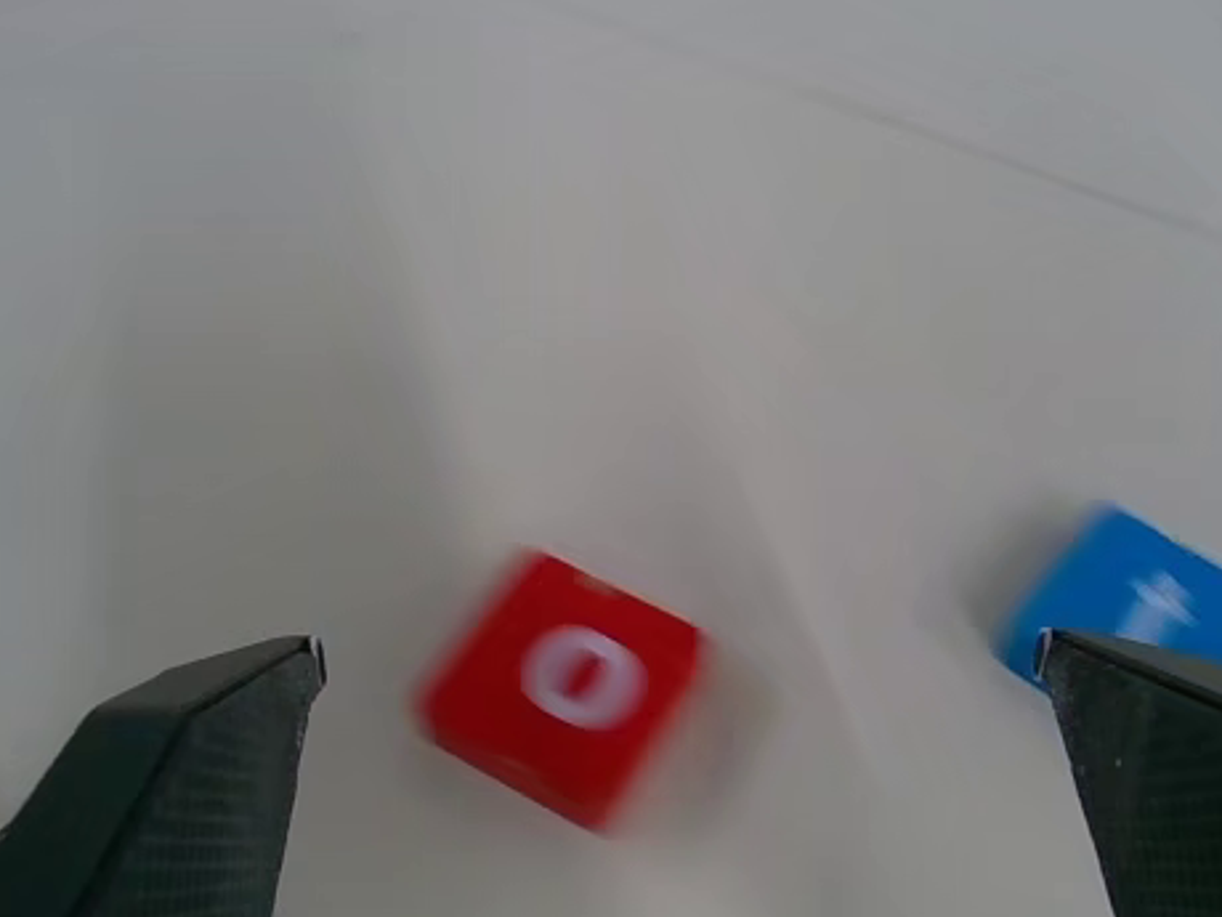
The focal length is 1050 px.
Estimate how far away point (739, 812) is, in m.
0.15
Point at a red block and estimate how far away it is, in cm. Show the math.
Location: (556, 697)
Edges: (503, 780), (615, 587)
Size in pixels = √((615 - 503)² + (780 - 587)²) = 223 px
Actual size ≈ 3.1 cm
Distance = focal length × actual size / size in pixels = 1050 × 3.1 / 223 = 14.6 cm
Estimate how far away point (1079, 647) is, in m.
0.10
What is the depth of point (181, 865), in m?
0.07
